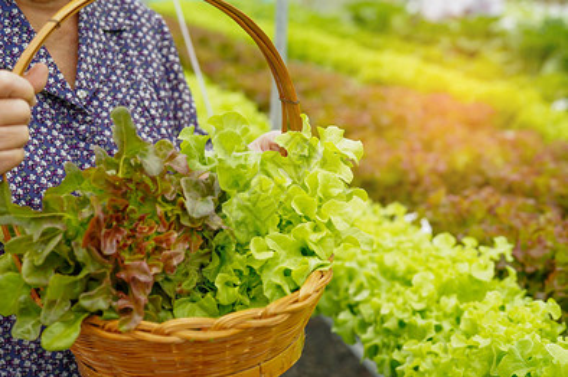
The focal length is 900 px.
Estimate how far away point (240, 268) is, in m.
0.985
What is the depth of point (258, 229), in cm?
101.8
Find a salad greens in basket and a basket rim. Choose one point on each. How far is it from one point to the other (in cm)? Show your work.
Salad greens in basket: at (175, 229), depth ~ 94.5 cm
Basket rim: at (219, 323), depth ~ 87.6 cm
Gap across the image ~ 10.2 cm
Depth gap = 94.5 - 87.6 = 6.9 cm
Total distance = sqrt(gap across the image**2 + depth gap**2) = sqrt(10.2**2 + 6.9**2) = 12.3 cm
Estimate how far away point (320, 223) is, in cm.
102.2
